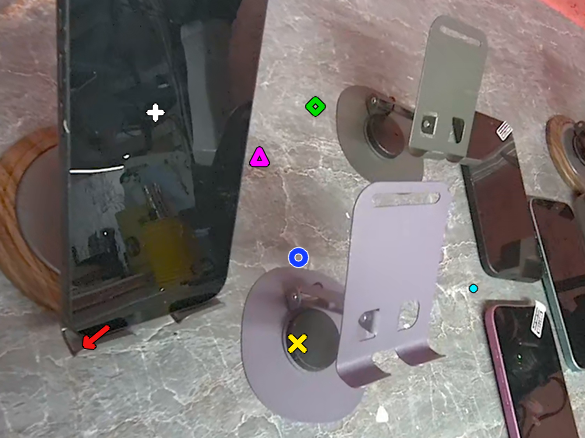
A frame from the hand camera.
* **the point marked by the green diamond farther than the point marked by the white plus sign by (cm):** 18.1
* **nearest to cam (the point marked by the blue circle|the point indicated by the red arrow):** point indicated by the red arrow
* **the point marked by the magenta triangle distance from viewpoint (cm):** 33.1
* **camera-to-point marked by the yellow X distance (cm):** 28.4
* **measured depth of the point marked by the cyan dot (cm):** 38.5
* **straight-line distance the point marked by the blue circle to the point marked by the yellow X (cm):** 5.2
